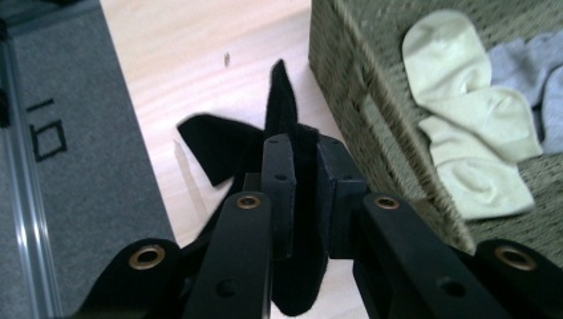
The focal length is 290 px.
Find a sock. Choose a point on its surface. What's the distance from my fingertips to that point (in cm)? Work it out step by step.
Where the fingertips would meet: pixel (307, 164), depth ≈ 11.2 cm
Sock: pixel (481, 180), depth ≈ 26.0 cm
Forward = object depth - fingertip depth = 26.0 - 11.2 = 14.8 cm
Right of the fingertips ≈ 17.1 cm
Down from the fingertips ≈ 1.6 cm
Straight-line distance = √(forward² + right² + down²) = √(14.8² + 17.1² + 1.6²) = 22.7 cm
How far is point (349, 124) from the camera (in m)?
0.256
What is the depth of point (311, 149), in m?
0.115
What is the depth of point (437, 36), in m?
0.291
